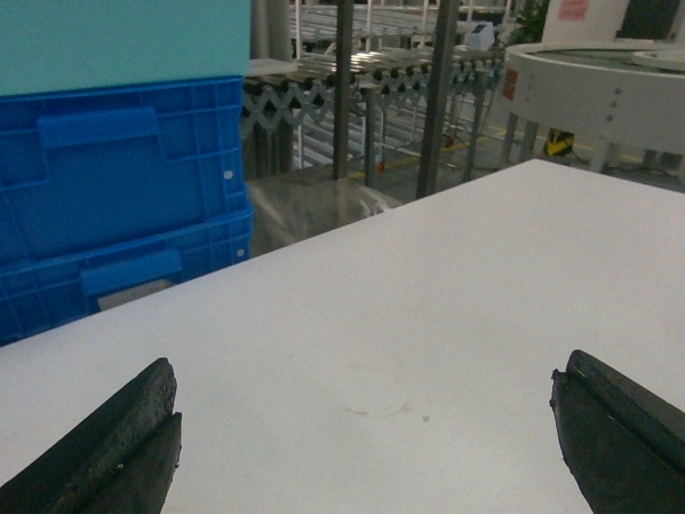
Input: In the camera on the hand, the mint-green bin located at x=103, y=38 is how much up or down from the gripper center line? Round it. Reply in plain English.
Output: Around 4 centimeters up, I think.
Input: Is it a move to the right to line the TCP up with the mint-green bin located at x=103, y=38?
Output: no
Input: How far must the end effector move forward until its tips are level with the mint-green bin located at x=103, y=38? Round it. Reply in plain English.
Output: Around 38 centimeters forward.
